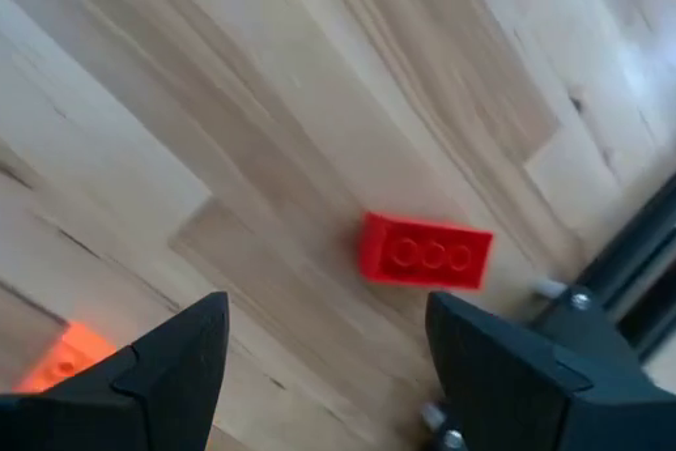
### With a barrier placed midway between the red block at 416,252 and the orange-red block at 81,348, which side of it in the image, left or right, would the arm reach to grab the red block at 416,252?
right

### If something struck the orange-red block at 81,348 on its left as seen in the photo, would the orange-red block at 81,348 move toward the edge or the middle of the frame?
the middle

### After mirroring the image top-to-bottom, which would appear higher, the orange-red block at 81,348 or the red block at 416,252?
the orange-red block

